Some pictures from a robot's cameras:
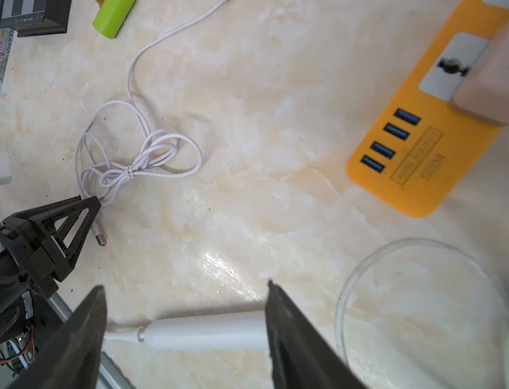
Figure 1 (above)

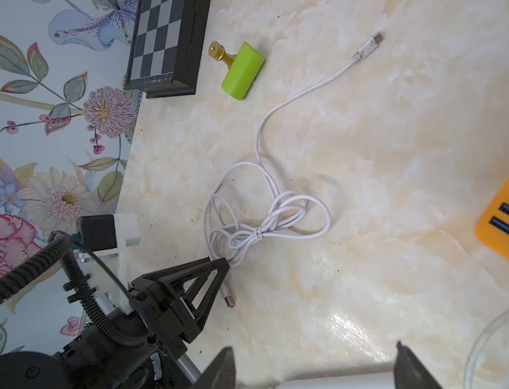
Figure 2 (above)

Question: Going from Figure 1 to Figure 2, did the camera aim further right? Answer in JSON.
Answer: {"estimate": "no"}

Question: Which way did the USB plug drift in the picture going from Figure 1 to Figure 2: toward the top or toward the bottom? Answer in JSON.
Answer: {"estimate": "toward the bottom"}

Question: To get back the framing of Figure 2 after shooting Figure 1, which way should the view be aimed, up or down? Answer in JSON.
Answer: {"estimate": "up"}

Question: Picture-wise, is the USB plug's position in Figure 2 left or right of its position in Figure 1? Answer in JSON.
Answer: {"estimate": "right"}

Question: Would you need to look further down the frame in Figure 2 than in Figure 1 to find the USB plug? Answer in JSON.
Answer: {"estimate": "yes"}

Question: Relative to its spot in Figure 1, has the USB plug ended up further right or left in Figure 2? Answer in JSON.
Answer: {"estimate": "right"}

